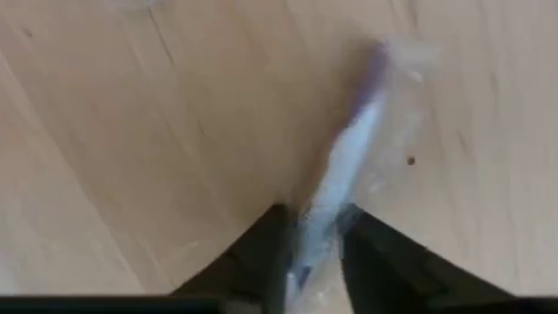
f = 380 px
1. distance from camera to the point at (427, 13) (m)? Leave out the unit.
0.083
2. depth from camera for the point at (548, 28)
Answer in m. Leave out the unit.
0.091
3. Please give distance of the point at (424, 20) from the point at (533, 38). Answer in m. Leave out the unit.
0.030
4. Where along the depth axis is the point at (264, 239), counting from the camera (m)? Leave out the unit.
0.081
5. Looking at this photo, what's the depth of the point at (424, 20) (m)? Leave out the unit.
0.083
